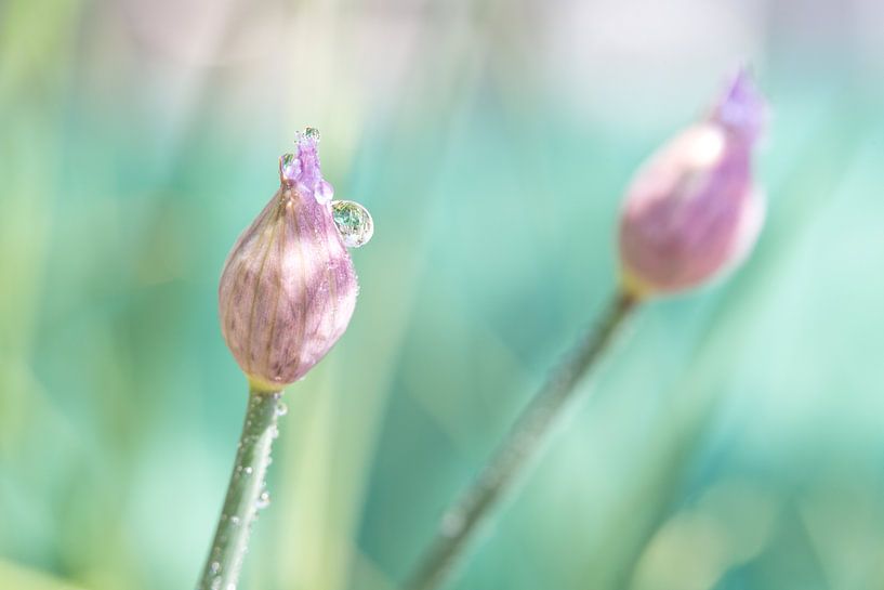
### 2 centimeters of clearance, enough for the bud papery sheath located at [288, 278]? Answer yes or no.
yes

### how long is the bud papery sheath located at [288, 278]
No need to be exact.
It's 2 centimeters long.

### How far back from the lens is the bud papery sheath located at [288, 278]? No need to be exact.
The bud papery sheath located at [288, 278] sits about 12 centimeters away.

